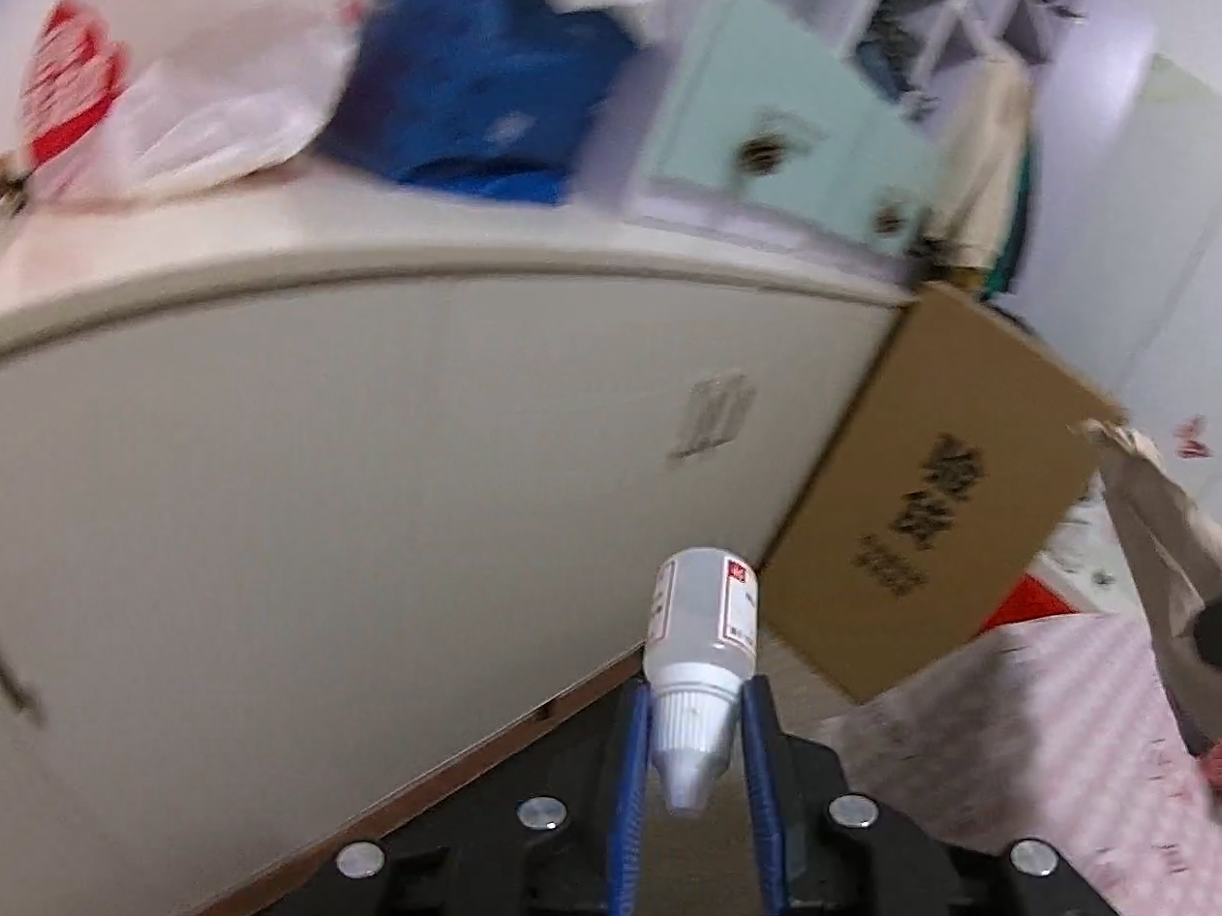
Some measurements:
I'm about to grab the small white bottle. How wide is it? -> about 0.7 inches
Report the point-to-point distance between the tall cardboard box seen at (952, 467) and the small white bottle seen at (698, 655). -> about 40.2 inches
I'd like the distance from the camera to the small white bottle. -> about 4.5 inches
